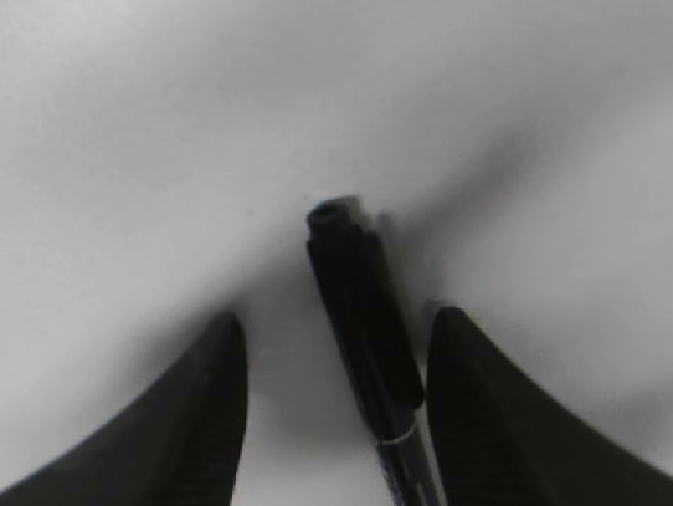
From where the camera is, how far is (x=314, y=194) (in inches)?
4.27

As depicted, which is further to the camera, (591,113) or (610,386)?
(610,386)

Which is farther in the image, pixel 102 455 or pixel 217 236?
pixel 217 236

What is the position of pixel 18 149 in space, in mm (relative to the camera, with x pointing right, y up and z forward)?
(-54, 18, 104)

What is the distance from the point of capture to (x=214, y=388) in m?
0.095

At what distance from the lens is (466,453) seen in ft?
0.316

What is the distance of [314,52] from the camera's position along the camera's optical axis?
0.097 meters

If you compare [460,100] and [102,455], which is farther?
[460,100]

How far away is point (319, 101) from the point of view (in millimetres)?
101

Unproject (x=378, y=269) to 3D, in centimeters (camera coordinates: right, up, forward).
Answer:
(0.8, -0.3, 11.3)

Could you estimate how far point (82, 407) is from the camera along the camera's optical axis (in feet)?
0.428

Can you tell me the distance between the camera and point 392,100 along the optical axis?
0.101 m

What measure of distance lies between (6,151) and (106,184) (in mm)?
17

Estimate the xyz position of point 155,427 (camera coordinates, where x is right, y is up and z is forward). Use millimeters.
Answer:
(-23, -23, 81)

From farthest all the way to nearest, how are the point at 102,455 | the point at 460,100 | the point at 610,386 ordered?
the point at 610,386, the point at 460,100, the point at 102,455

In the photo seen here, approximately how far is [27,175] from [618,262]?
0.355 ft

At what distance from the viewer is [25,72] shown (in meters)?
0.099

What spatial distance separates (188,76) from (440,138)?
0.142 feet

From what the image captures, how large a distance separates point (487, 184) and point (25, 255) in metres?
0.085

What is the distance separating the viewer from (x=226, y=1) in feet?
0.307

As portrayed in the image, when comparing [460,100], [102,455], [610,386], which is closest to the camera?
[102,455]

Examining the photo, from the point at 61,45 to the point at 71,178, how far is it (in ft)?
0.074

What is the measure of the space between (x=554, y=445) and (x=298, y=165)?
6.0 centimetres
